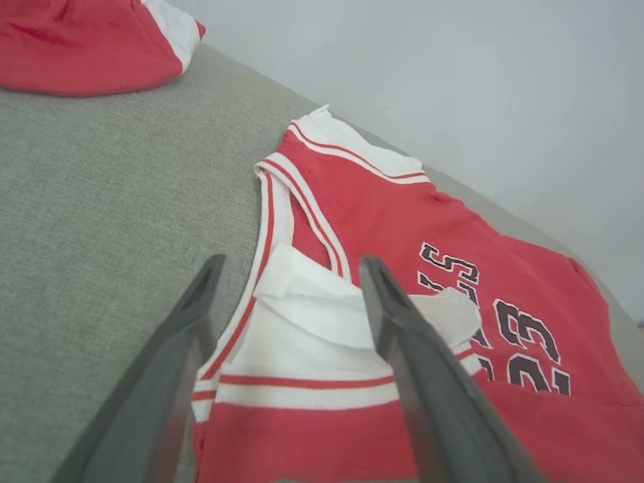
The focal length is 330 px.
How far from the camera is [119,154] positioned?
18.0 cm

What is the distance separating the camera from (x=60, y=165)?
156mm

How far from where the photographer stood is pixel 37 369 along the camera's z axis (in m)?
0.104

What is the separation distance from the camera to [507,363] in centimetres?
25.1

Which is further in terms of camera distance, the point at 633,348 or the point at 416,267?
the point at 633,348

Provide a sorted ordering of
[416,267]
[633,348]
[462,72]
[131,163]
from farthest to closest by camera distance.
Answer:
1. [462,72]
2. [633,348]
3. [416,267]
4. [131,163]

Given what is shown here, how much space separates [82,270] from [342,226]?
0.537 ft

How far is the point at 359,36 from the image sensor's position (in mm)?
558

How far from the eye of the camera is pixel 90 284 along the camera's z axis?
5.16 inches

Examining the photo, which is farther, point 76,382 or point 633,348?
point 633,348

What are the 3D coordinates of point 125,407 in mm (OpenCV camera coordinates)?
(-37, 31, 55)

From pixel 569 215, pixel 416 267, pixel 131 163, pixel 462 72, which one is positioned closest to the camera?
pixel 131 163

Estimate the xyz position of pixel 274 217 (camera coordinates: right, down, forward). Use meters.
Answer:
(-0.031, -0.016, 0.205)

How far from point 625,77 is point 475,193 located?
1.337 ft

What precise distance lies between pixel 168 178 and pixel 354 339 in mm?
145

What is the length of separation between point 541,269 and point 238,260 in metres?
0.358

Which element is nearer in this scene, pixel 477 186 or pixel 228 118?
pixel 228 118

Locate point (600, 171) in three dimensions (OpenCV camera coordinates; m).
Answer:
(0.614, -0.155, 0.774)

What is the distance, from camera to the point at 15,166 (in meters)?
0.143

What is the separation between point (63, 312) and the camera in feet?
0.391

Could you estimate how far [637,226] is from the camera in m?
0.891

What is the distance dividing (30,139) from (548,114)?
2.663 ft

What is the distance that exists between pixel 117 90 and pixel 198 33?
4.12 inches
